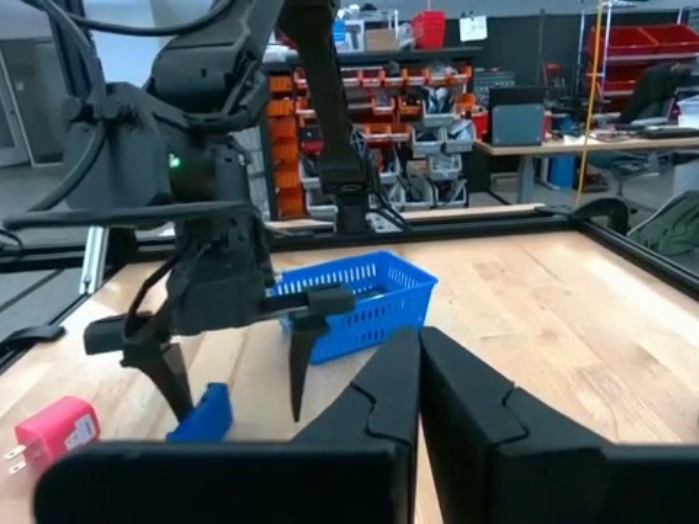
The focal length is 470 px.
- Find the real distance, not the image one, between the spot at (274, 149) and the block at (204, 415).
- Roughly 2.24 m.
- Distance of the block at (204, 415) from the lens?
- Roughly 0.34 m.
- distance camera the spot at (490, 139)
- Roughly 2.18 m.
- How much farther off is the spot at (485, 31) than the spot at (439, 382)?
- Roughly 3.52 m.
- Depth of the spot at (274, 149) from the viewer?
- Roughly 2.45 m.
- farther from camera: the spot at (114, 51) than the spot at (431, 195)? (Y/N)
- Y.
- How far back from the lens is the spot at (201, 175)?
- Roughly 0.29 m.
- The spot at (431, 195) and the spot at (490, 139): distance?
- Roughly 0.37 m.
